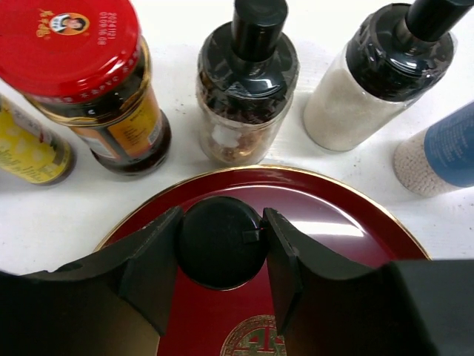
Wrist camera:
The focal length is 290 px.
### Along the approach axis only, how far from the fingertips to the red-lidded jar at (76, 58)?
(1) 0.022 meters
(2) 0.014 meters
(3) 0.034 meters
3

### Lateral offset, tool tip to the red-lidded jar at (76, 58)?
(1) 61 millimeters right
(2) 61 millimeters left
2

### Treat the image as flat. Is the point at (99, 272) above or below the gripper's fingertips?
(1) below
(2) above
1

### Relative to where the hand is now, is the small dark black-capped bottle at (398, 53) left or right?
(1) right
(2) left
1

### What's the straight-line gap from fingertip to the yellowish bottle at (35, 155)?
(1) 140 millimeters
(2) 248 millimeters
1

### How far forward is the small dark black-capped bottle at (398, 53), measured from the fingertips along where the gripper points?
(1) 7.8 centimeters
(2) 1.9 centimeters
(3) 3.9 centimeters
1

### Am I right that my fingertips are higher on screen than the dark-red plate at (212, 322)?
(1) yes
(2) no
1

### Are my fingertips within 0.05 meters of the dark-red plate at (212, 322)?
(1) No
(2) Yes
1

